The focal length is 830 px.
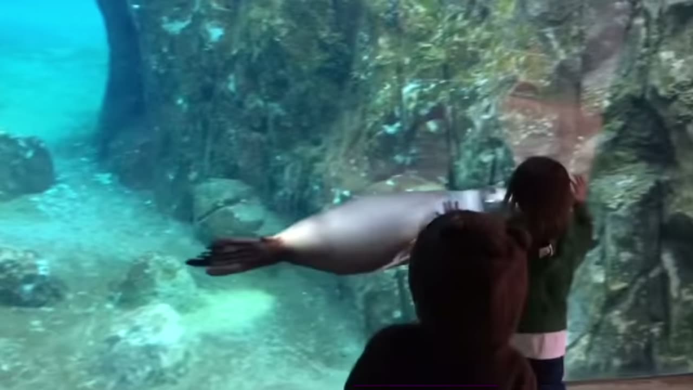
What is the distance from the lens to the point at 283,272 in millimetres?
3965

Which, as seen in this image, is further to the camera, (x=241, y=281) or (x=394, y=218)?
(x=241, y=281)

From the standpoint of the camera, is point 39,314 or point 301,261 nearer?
point 301,261

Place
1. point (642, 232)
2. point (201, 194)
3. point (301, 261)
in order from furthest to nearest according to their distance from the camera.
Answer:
point (201, 194) → point (642, 232) → point (301, 261)

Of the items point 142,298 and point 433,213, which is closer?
point 433,213

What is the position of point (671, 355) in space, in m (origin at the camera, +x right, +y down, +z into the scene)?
(1.30, 0.64, 3.35)

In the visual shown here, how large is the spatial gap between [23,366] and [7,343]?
0.16 m

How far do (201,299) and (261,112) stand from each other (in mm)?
951

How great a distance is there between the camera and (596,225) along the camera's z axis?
137 inches

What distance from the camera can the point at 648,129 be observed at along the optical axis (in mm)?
3422

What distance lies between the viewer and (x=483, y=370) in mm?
1116

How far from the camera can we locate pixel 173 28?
4.06 metres

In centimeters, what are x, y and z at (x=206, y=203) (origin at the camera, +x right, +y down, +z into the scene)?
(-67, 4, 399)

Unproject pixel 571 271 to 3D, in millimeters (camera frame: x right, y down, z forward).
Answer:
(489, 166, 1808)

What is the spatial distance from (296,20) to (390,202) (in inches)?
78.2

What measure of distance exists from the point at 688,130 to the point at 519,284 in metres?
2.45

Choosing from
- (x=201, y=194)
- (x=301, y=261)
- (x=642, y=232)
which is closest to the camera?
(x=301, y=261)

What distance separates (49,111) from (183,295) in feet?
3.50

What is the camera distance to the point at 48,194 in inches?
154

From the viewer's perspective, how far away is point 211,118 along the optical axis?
162 inches

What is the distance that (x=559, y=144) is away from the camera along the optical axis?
11.0 ft

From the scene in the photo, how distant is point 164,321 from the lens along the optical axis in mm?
3934

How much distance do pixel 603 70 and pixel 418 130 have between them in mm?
816
